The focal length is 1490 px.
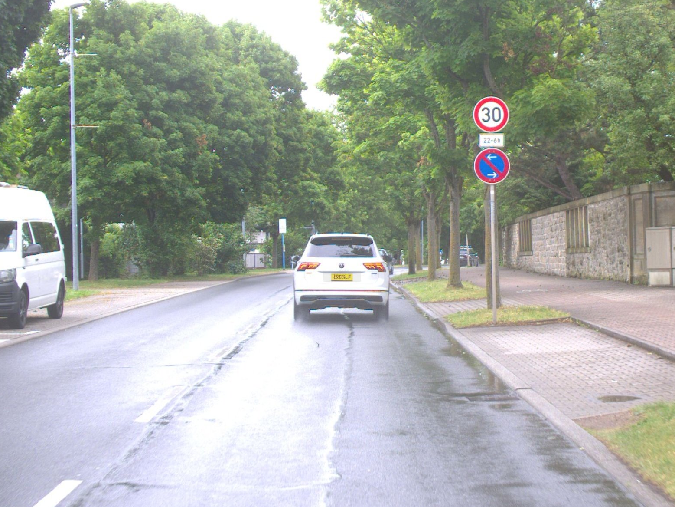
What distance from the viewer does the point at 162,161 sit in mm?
50315

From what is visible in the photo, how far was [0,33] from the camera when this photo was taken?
26.1 m

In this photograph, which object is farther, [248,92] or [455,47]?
[248,92]

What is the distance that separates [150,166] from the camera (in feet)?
166

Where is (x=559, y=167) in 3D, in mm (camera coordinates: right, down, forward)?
(9623, -3711, 64427)

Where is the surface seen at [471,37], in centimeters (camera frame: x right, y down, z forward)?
(239, -385, 2659)

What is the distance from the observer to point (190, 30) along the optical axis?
53.7 m

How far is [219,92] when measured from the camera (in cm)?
5412

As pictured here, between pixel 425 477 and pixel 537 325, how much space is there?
1455 cm

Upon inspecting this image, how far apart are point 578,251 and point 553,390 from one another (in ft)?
115

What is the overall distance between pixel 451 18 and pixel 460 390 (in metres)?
13.4

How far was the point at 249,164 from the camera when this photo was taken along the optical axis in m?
63.3

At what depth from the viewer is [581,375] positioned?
51.9 ft

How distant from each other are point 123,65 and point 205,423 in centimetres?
4083

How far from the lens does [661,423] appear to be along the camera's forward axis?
36.6 feet

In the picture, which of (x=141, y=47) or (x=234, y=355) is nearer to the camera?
(x=234, y=355)

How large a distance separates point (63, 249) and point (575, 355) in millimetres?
12457

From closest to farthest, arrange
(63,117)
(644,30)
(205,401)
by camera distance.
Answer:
(205,401) < (644,30) < (63,117)

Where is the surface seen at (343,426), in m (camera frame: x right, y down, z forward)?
(0.05, 1.41, 12.20)

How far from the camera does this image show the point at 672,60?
3556 centimetres

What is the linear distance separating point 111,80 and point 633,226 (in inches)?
787

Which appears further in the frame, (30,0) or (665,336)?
(30,0)

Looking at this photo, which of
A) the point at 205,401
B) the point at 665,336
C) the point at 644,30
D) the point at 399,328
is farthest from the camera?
the point at 644,30
